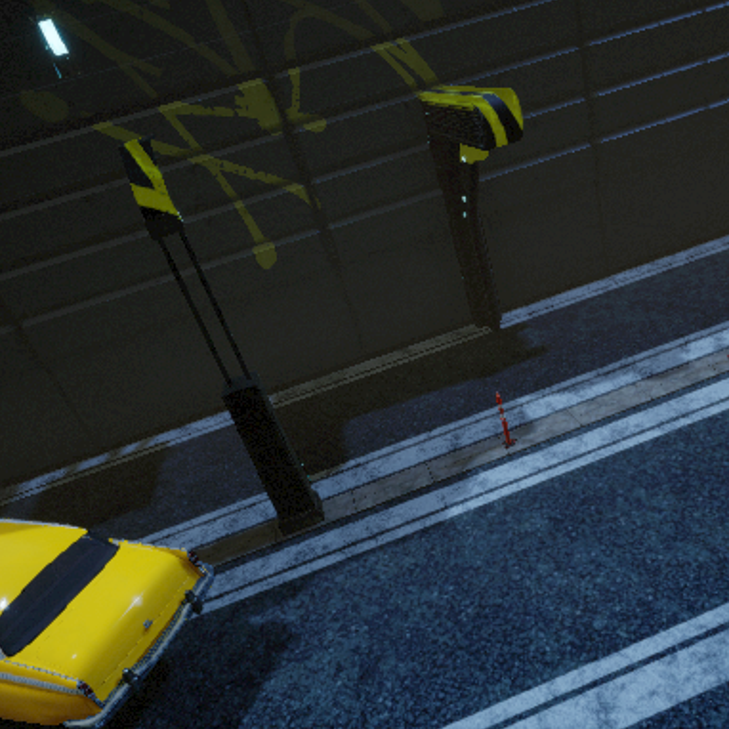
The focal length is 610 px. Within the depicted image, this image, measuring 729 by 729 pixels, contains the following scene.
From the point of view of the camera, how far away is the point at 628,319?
11710 mm

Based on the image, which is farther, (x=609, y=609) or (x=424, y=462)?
(x=424, y=462)

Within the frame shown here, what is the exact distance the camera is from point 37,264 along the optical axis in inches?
473

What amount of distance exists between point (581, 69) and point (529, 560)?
9.66m

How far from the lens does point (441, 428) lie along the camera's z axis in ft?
34.5

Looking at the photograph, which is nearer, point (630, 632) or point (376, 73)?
point (630, 632)

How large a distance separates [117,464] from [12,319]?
336cm

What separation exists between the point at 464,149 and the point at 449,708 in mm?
8458

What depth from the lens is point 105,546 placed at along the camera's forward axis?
301 inches

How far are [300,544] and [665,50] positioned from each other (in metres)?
11.8

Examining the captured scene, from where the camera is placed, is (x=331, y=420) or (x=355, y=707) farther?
(x=331, y=420)

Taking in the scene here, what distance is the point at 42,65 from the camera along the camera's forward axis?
1087 cm

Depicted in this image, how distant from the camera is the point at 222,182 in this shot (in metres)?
11.7

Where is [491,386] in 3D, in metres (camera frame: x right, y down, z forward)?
(2.42, 0.41, 11.18)

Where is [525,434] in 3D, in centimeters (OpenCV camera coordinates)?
(264, 113, 957)

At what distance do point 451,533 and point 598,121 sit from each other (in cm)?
914

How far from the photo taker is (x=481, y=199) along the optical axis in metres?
12.5

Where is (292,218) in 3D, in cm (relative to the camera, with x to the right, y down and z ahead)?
(-131, -284, 1219)

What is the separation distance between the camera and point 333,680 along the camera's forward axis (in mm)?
6933

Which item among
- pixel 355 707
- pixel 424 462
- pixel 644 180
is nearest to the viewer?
pixel 355 707

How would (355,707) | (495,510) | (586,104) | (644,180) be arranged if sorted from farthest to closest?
(644,180)
(586,104)
(495,510)
(355,707)

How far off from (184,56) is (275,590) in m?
8.95

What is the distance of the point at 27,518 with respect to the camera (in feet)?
40.4
